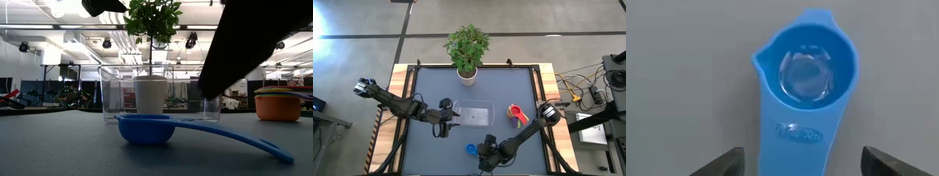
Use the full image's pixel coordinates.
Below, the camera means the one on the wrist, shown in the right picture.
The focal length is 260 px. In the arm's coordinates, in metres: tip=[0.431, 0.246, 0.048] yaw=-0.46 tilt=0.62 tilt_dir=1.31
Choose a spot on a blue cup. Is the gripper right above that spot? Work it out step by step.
Blue cup: at (804, 88)
Going straight down, the gripper lands at: (812, 167)
Gap right in the picture ≈ -0.003 m
Gap up in the picture ≈ 0.041 m
Picture right, in the arm's axes = (cos(yaw), sin(yaw)) = (cos(-0.46), sin(-0.46)) = (0.896, -0.444)
Picture up, in the arm's axes = (-sin(yaw), cos(yaw)) = (0.444, 0.896)
Move = gap right × picture right + gap up × picture up = -0.003 × (0.896, -0.444) + 0.041 × (0.444, 0.896) = (0.016, 0.038) m
New position = tip + move = (0.431, 0.246) + (0.016, 0.038) = (0.447, 0.284) m
Length of the move = √(0.016² + 0.038²) = 0.041 m
Lined up (within 0.02 m)? 0.041 ≥ 0.02, so no
